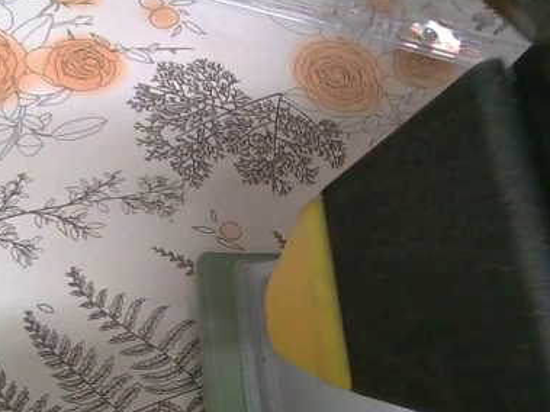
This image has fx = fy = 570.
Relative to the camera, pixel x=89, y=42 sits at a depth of 22.8cm.
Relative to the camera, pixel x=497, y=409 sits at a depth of 8.1cm.
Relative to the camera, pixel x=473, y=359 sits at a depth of 8.3cm.
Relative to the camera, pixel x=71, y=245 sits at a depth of 18.5cm.
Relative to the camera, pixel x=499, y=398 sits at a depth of 8.0cm.
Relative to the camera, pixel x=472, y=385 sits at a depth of 8.3cm.
